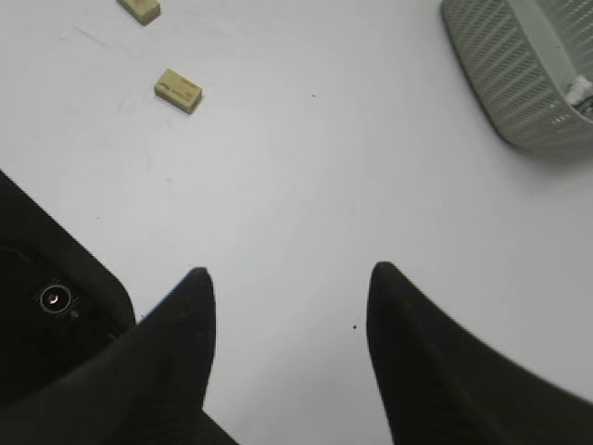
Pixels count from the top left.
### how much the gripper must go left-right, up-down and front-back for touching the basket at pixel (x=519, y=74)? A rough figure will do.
19 cm right, 2 cm up, 28 cm forward.

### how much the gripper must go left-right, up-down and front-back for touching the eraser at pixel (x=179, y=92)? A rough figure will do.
9 cm left, 1 cm up, 27 cm forward.

